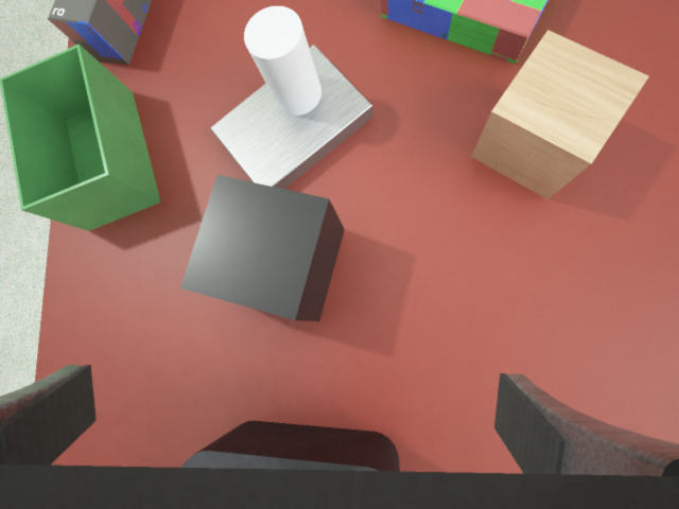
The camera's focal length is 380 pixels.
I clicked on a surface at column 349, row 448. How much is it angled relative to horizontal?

90 degrees

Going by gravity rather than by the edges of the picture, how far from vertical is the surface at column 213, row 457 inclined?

89 degrees

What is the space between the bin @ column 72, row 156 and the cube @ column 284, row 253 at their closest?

60 millimetres

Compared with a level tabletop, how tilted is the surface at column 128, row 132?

90 degrees

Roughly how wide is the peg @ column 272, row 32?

27 millimetres

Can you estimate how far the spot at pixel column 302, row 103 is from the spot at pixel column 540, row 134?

116 millimetres

